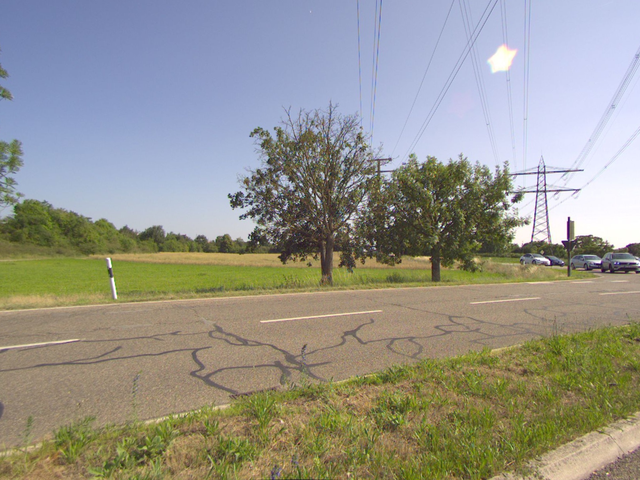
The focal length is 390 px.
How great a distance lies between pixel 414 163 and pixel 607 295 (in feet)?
31.0

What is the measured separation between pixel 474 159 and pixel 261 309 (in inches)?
532

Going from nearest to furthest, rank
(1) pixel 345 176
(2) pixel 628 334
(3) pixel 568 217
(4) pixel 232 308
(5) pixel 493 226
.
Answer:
(2) pixel 628 334 < (4) pixel 232 308 < (1) pixel 345 176 < (5) pixel 493 226 < (3) pixel 568 217

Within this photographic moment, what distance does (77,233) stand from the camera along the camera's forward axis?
250 ft

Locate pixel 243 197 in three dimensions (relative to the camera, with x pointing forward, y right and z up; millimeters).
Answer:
(16307, -3187, 1734)

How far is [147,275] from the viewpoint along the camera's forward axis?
25.3 m

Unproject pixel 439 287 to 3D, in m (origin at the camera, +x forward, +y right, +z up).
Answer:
(13.12, 3.90, -1.49)

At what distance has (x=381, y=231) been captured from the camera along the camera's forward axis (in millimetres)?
18055

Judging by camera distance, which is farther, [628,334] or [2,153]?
[2,153]

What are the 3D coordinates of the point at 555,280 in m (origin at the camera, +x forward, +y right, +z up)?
(17.31, 9.98, -1.65)

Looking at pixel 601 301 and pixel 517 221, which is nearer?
pixel 601 301

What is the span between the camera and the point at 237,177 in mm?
15199

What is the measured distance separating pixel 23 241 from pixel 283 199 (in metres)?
63.5

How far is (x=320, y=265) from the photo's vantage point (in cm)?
1614

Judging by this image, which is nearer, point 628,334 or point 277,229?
point 628,334

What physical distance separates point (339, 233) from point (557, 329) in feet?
36.1

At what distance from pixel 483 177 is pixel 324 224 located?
7.87 meters

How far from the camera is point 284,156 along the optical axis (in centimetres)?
1633

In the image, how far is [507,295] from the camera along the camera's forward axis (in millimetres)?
11433

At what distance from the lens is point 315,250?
1726cm

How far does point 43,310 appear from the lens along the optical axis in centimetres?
755

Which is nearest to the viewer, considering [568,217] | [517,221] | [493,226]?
[493,226]

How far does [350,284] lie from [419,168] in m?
8.61
